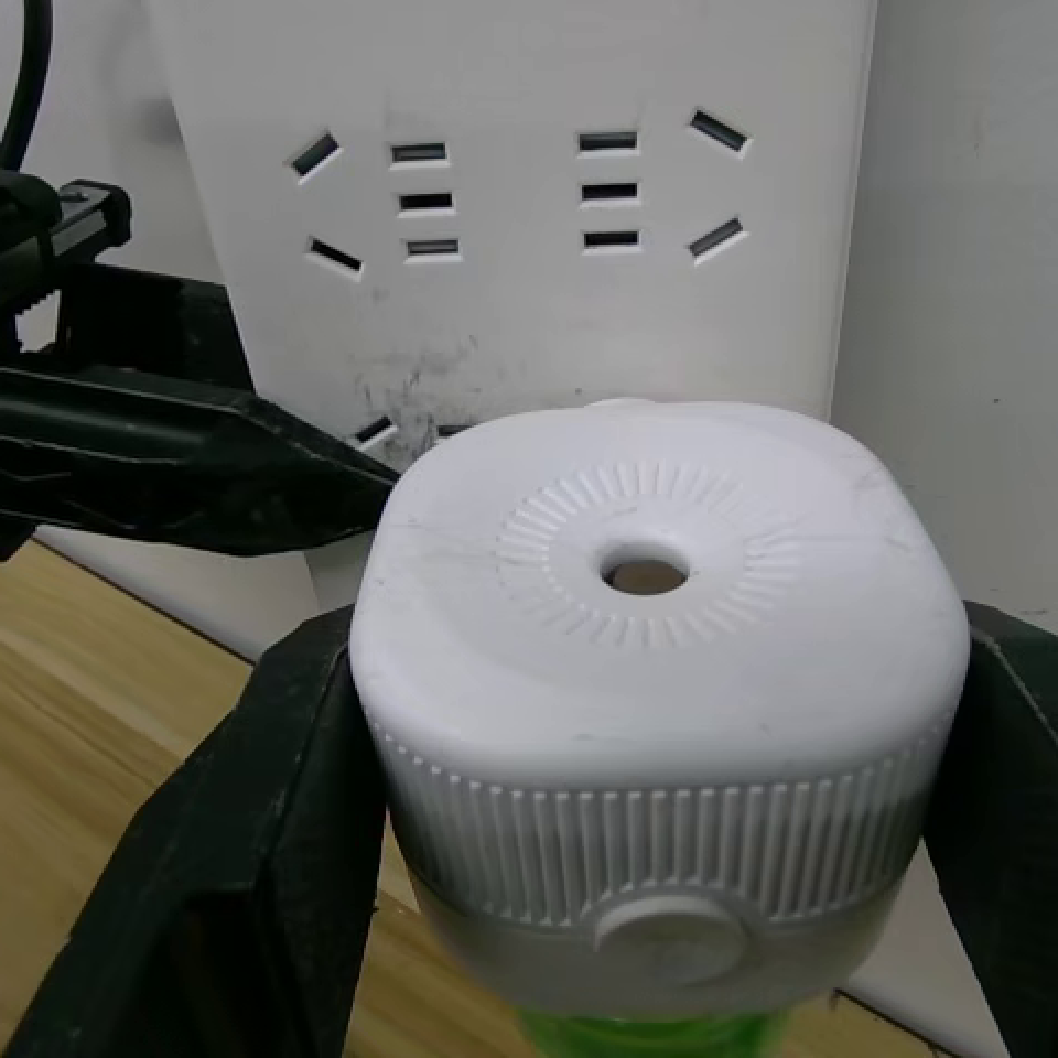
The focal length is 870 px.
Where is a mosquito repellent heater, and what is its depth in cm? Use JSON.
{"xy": [653, 673], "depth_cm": 7.0}
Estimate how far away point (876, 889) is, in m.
0.076
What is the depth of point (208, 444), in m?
0.122
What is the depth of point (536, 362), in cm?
11.9
